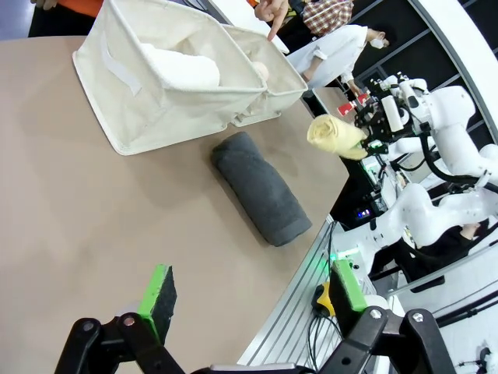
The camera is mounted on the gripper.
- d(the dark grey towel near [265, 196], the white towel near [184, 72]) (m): 0.25
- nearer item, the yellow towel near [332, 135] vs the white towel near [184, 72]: white towel
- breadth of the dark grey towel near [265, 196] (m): 0.08
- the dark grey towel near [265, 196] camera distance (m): 0.47
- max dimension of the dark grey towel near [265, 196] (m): 0.20
